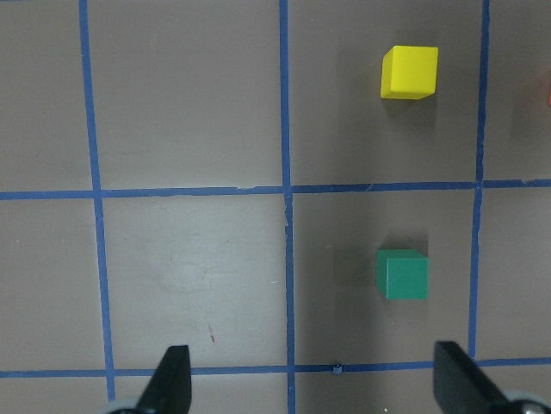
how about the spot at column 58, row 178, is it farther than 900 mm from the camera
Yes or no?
No.
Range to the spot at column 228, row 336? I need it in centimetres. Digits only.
52
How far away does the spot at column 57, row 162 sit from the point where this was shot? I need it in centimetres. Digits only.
49
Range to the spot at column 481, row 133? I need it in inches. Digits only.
19
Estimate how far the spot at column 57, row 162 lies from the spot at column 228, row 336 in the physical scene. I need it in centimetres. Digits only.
31
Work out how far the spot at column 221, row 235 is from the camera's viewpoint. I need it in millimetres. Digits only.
507
